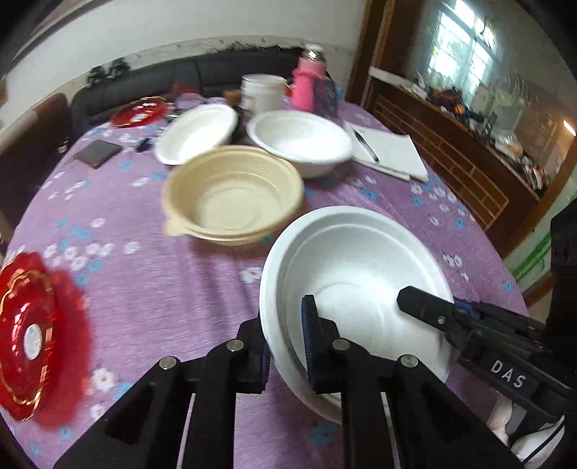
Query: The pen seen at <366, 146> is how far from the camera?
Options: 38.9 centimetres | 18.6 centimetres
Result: 38.9 centimetres
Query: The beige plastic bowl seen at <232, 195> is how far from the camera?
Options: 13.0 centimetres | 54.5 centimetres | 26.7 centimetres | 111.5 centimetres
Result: 26.7 centimetres
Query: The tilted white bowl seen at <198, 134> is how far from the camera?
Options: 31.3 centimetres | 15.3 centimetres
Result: 31.3 centimetres
